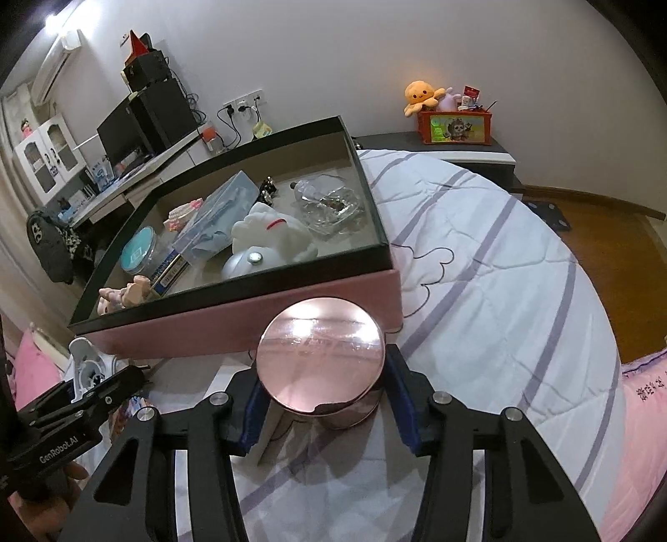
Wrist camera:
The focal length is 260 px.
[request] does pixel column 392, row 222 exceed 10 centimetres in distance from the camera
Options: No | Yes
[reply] Yes
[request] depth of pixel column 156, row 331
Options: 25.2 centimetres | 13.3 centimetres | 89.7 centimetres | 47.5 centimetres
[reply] 13.3 centimetres
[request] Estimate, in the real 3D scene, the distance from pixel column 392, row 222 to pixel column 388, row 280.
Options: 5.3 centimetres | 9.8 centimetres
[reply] 9.8 centimetres
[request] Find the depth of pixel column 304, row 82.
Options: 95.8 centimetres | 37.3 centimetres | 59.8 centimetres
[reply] 95.8 centimetres
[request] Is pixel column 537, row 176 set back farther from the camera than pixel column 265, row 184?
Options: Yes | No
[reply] Yes
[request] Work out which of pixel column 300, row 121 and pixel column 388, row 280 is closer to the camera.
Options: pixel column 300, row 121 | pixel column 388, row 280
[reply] pixel column 388, row 280
